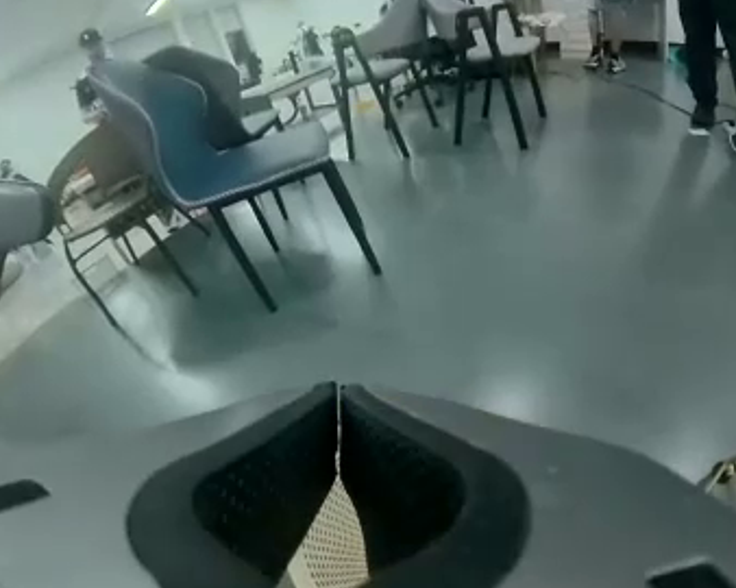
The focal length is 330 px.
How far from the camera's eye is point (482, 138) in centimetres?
158.2

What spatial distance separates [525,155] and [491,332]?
3.258 ft

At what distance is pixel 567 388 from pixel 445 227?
0.667 metres

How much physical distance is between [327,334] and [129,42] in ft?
18.928

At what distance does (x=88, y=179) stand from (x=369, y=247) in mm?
1428

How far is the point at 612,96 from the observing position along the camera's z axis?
162.7 cm

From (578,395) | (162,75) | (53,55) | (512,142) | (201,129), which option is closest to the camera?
(578,395)

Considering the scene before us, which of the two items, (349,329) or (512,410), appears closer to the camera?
(512,410)

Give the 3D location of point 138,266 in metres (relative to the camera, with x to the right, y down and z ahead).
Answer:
(-1.215, -0.101, 1.523)

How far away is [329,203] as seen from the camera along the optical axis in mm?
1473

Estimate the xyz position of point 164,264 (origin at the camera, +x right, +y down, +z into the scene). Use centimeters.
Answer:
(-100.4, -11.3, 146.1)

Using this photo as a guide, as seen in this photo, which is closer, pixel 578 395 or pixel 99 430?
pixel 578 395

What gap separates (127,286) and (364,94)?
2.756 metres

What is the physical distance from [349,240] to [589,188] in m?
0.938

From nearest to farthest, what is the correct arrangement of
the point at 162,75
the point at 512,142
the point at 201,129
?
the point at 162,75 < the point at 201,129 < the point at 512,142

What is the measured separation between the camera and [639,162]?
3.667 feet

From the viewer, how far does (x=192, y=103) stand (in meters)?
0.873

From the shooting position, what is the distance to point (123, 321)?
1217 mm

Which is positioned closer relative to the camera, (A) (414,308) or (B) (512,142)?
(A) (414,308)

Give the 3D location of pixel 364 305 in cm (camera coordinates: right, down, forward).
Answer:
(-0.9, 3.6, 98.3)

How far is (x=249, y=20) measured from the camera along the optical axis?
3792mm

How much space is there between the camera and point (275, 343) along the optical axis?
0.963 m

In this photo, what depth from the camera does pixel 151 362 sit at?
1014mm
